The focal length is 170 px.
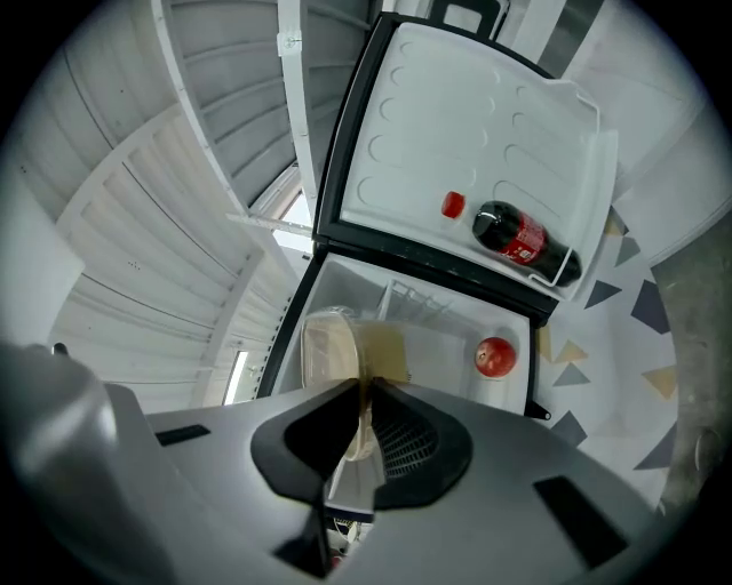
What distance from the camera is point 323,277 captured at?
27.2cm

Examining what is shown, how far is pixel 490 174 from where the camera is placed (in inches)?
6.59

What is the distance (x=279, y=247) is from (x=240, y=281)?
80.1 cm

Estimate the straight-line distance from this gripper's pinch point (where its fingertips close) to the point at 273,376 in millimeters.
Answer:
164

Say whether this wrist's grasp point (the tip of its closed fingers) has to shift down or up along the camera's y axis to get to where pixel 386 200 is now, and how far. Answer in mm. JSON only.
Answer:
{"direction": "up", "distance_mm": 175}

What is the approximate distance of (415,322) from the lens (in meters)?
0.441

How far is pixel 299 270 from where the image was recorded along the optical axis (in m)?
4.089

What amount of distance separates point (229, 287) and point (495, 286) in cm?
256.9

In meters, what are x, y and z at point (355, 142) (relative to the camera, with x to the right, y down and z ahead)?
(-0.016, -0.195, 0.181)

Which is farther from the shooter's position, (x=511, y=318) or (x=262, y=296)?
(x=262, y=296)

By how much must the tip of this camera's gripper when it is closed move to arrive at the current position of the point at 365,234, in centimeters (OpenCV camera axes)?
(0.4, -13.3, 12.3)

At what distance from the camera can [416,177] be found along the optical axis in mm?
191

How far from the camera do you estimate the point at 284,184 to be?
4.348 meters

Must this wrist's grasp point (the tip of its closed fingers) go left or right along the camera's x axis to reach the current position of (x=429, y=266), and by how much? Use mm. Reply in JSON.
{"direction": "right", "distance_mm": 95}

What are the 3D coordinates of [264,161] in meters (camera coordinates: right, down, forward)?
(-0.532, -0.682, 0.688)

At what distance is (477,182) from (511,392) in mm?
362

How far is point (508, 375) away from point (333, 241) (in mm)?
407

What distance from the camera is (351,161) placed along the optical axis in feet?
0.637

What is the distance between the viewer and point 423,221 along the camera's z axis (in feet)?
0.693

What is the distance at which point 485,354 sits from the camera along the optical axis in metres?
0.282

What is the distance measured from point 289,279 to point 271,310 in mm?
725

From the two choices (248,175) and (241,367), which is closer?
(248,175)

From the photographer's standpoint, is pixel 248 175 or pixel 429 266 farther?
pixel 248 175

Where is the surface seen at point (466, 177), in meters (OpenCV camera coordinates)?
(0.125, -0.146, 0.177)

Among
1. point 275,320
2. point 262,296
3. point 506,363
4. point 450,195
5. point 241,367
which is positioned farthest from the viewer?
point 275,320

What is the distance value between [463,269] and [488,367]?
198 mm

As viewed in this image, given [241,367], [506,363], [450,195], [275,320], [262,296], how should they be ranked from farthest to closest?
[275,320] > [262,296] > [241,367] > [506,363] > [450,195]
